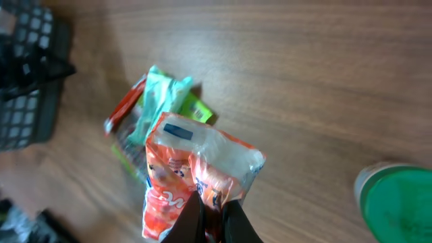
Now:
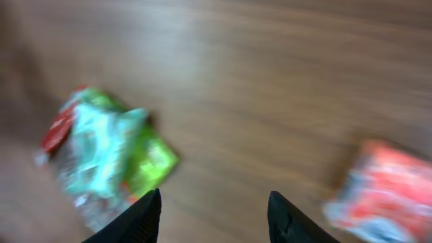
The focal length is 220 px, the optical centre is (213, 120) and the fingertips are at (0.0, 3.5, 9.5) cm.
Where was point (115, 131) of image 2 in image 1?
[170, 91]
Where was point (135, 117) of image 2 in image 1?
[184, 81]
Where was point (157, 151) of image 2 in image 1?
[198, 108]
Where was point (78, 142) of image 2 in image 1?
[145, 99]
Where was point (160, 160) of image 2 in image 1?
[199, 114]
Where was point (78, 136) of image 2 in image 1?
[145, 95]
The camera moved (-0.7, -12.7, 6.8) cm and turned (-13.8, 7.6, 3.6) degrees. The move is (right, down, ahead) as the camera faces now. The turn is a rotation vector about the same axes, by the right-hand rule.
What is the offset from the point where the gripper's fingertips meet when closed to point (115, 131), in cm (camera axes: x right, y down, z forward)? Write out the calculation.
In image 1: (170, 91)
Lens distortion: small
With the camera's turn undone = (170, 91) rotated by (13.8, -7.6, -3.6) degrees = (131, 36)
Disparity in y = 36 - 131 = -95 px
Pixels from centre = 36 - 120 = -84 px
Depth = (focal length * move down - pixels from centre * move ahead) / disparity = (220 * (-12.7) - (-84) * 6.8) / (-95) = (-2794 - (-571.2)) / (-95) = -2222.8 / (-95) = 23.4 cm
Right of the camera = (x - centre x) * depth / focal length = (115 - 213) * 23.4 / 220 = -10.4 cm
Down from the camera = (y - centre y) * depth / focal length = (131 - 120) * 23.4 / 220 = 1.2 cm
Offset = (right, down, depth) - fingertips = (-10.4, 1.2, 23.4) - (0.0, 3.5, 9.5) = (-10.4, -2.3, 13.9) cm
Would closing now pinch that exact spot? no
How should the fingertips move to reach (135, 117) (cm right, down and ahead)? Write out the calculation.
In image 1: (184, 81)
Lens distortion: small
With the camera's turn undone = (184, 81) rotated by (13.8, -7.6, -3.6) degrees = (146, 24)
Disparity in y = 24 - 117 = -93 px
Pixels from centre = 24 - 120 = -96 px
Depth = (focal length * move down - pixels from centre * move ahead) / disparity = (220 * (-12.7) - (-96) * 6.8) / (-93) = (-2794 - (-652.8)) / (-93) = -2141.2 / (-93) = 23.0 cm
Right of the camera ~ -8.3 cm
Down from the camera ~ -0.4 cm
Offset = (right, down, depth) - fingertips = (-8.3, -0.4, 23.0) - (0.0, 3.5, 9.5) = (-8.3, -3.9, 13.5) cm
Would closing now pinch that exact spot? no
